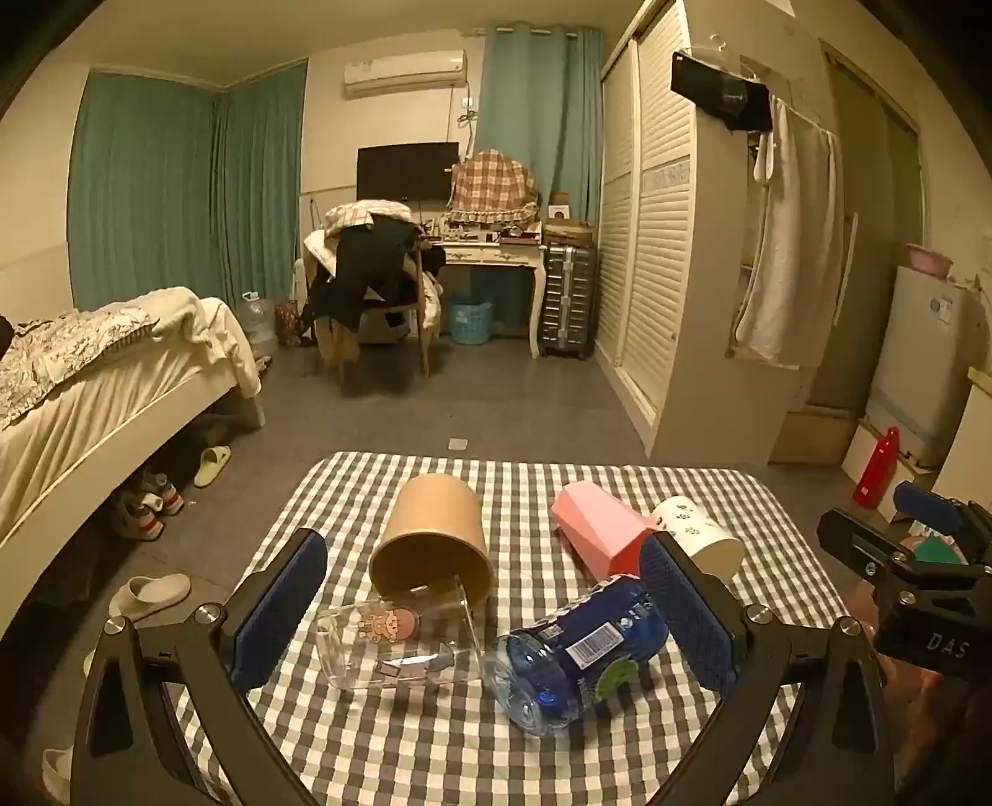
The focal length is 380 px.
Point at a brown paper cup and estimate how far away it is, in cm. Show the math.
Position in the image: (425, 521)
Endpoints: (382, 532), (485, 543)
Apparent size = √((485 − 382)² + (543 − 532)²) = 104 px
True size ≈ 6.9 cm
Depth = focal length × true size ÷ apparent size = 380 × 6.9 ÷ 104 = 25.2 cm
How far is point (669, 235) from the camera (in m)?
1.262
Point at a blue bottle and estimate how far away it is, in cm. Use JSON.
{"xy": [556, 667], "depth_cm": 17.0}
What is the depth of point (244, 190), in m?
2.388
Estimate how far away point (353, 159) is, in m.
2.223
